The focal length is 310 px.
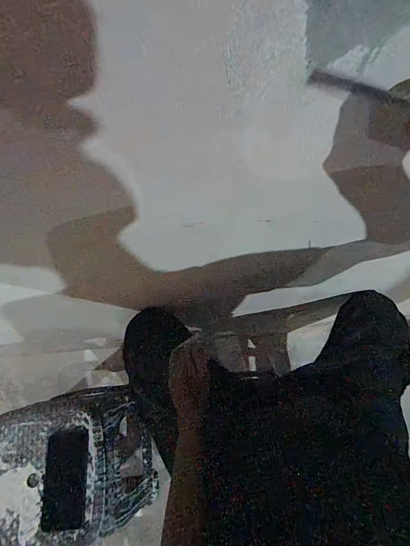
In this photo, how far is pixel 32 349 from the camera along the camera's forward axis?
1.176 meters

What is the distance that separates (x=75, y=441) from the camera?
0.637 m

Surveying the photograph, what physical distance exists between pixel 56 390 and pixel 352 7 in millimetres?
1377

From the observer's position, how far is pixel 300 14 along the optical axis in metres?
0.193

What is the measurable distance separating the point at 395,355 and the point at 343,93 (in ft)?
1.953

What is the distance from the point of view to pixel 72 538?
1.879 ft

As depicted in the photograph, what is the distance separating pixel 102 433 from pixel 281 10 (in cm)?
74.7

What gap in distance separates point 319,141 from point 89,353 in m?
1.058

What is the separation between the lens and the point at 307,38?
206mm

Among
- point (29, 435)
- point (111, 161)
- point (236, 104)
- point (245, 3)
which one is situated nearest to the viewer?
point (245, 3)

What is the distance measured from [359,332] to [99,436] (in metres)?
0.611

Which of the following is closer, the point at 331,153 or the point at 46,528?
the point at 331,153

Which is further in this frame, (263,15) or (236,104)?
(236,104)

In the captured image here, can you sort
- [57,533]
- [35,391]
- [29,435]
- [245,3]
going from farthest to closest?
1. [35,391]
2. [29,435]
3. [57,533]
4. [245,3]

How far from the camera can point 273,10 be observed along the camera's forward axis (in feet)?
0.620

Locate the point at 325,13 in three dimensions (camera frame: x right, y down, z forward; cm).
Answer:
(7.6, -16.4, 19.3)

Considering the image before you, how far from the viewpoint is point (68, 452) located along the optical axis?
629 mm

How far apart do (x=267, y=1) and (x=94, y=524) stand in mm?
803

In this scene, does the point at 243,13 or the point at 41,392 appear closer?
the point at 243,13

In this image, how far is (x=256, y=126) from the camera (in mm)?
273

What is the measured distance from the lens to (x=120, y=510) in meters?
0.677

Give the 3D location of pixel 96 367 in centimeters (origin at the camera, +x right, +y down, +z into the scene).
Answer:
(-39.1, 34.3, 110.7)

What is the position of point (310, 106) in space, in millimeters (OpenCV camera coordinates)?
(89, -141, 259)
